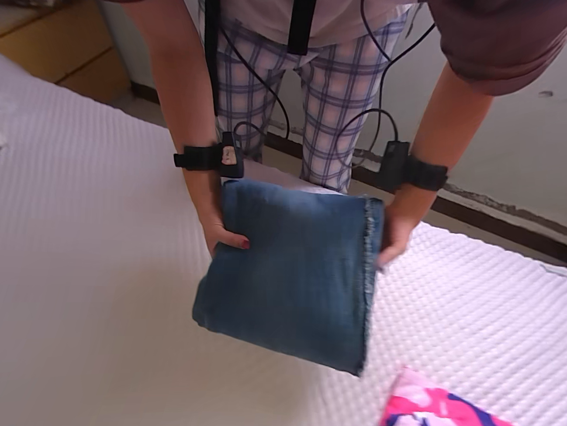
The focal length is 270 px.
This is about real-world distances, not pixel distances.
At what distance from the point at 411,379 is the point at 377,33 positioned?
1.883ft

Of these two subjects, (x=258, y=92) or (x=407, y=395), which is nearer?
(x=407, y=395)

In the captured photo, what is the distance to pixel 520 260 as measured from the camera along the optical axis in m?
0.615

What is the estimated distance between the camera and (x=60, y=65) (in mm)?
1007

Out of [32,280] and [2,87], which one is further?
[2,87]

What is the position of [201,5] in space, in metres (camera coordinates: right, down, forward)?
(-0.140, -0.353, 0.466)

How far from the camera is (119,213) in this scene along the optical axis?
1.974 ft

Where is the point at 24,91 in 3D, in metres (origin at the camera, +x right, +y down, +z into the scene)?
(-0.691, -0.323, 0.729)

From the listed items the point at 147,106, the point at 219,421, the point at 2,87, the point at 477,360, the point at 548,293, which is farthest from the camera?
the point at 147,106

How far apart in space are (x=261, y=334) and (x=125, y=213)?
42.9cm

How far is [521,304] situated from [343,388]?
404 millimetres

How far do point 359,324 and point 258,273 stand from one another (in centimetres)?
14.9

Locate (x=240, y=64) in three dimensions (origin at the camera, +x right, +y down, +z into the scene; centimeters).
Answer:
(-8.0, -27.9, 51.5)

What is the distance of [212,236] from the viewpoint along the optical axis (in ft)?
1.423

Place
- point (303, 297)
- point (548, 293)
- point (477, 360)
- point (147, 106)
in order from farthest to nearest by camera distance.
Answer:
1. point (147, 106)
2. point (548, 293)
3. point (477, 360)
4. point (303, 297)

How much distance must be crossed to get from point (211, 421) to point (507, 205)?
117.9 cm

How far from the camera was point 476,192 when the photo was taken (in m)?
1.024

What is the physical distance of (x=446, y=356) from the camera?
48.9 centimetres

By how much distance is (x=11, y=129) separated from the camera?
66.1 cm

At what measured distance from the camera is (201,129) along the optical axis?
16.37 inches

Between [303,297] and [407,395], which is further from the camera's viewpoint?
[407,395]

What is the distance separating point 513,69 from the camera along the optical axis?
23.3 cm

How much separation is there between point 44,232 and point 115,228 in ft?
0.443
